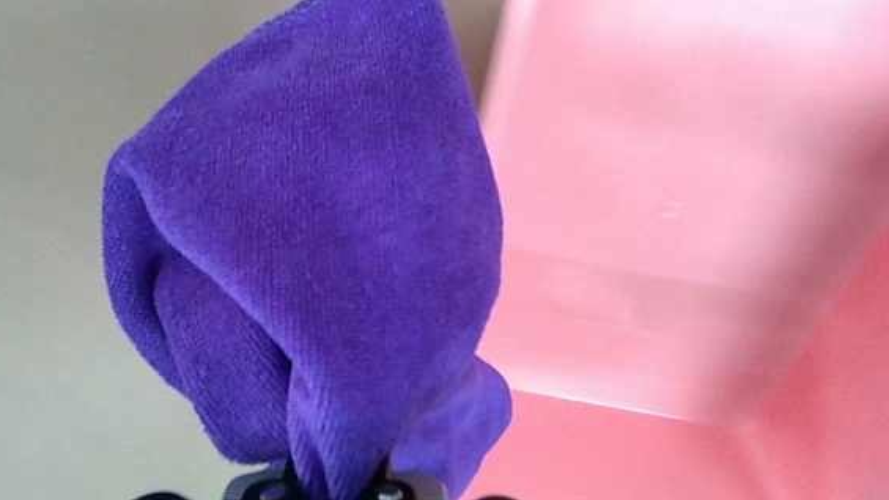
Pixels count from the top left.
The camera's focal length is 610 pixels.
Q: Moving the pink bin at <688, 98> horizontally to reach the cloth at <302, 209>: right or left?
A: Left.
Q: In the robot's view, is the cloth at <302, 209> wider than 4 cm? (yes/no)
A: Yes.
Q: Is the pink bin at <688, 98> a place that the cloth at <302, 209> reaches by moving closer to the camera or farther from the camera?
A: Farther.
